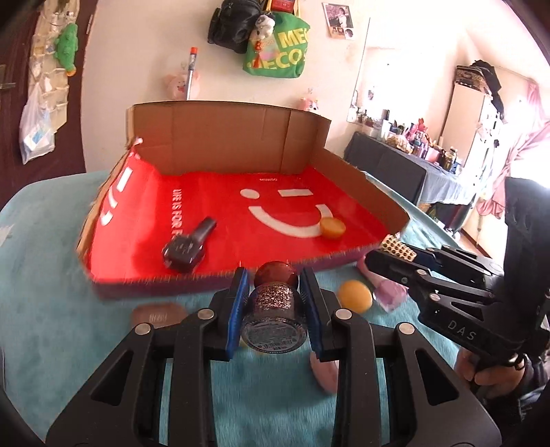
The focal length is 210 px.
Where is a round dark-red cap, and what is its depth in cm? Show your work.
Position in the image: (276, 275)
Edge pixels: (255, 274), (295, 273)
Apparent size = sqrt((295 - 255)^2 + (274 - 273)^2) = 40 px
True size ≈ 2.2 cm
Distance = focal length * true size / apparent size = 210 * 2.2 / 40 = 11.6 cm
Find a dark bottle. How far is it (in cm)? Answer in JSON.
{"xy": [188, 246], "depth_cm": 19.4}
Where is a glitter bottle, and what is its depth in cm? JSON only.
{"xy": [273, 317], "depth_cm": 8.3}
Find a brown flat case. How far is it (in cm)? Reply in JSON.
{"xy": [158, 315], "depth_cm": 13.3}
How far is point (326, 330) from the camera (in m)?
0.072
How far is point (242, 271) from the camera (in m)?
0.111
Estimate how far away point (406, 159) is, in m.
0.986
